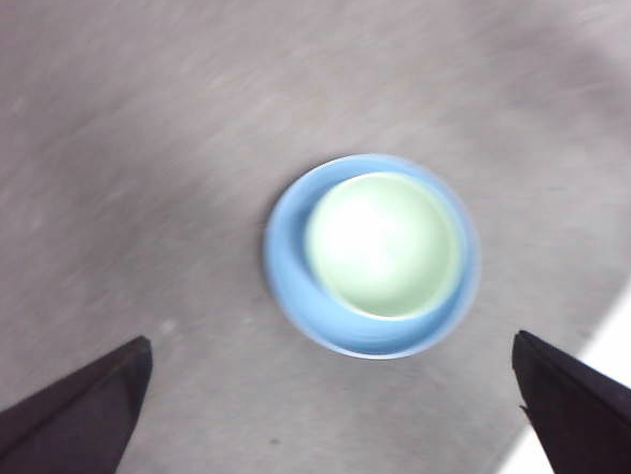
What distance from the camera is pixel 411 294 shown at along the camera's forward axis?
0.472 m

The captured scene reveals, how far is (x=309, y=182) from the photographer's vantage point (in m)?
0.486

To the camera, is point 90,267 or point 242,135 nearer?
point 90,267

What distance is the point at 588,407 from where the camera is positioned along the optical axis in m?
0.088

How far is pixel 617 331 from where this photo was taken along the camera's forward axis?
1.604 ft

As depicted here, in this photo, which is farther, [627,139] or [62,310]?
[627,139]

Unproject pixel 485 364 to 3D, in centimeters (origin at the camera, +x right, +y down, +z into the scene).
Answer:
(16.1, 12.2, 46.3)

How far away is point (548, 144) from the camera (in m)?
0.557

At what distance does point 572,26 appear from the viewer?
624mm

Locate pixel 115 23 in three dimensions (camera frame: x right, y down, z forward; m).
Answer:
(-0.220, -0.236, 0.548)

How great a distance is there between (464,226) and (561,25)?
0.332m

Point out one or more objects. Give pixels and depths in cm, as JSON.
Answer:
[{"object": "bowl", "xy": [382, 246], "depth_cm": 48.7}]

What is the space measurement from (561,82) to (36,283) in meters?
0.614

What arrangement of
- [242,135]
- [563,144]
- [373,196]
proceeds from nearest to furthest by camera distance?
[373,196]
[242,135]
[563,144]

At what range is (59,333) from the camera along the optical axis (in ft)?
1.418

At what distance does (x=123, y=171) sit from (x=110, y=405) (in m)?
0.423

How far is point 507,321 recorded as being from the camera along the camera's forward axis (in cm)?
48.0

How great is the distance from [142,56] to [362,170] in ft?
0.886
